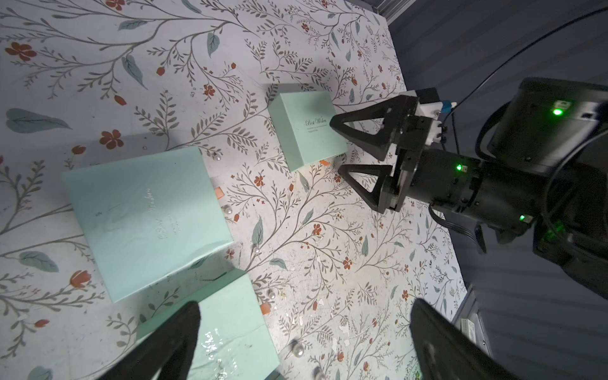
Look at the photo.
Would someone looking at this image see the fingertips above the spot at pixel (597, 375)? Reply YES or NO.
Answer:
YES.
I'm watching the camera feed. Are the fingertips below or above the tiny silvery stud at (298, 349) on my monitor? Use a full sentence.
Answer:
The fingertips appear above the tiny silvery stud at (298, 349) in the photo.
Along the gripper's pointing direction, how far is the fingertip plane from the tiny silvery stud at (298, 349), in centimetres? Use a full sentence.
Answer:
The axial distance from the jaws to the tiny silvery stud at (298, 349) is 8.6 cm.
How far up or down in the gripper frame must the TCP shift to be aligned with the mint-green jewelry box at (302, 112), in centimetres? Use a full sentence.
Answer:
For the arm to point straight at the mint-green jewelry box at (302, 112), its up/down shift in the gripper's frame is 4.6 cm up.
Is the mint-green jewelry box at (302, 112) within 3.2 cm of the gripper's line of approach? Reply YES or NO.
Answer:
NO
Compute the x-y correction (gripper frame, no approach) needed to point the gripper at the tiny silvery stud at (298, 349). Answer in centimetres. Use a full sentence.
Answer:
The alignment correction needed for the tiny silvery stud at (298, 349) in the gripper's frame is 0.5 cm left and 18.8 cm down.
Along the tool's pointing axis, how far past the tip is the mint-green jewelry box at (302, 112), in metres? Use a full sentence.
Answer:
Only counting the approach direction, the mint-green jewelry box at (302, 112) is forward of the fingertip plane by 0.234 m.
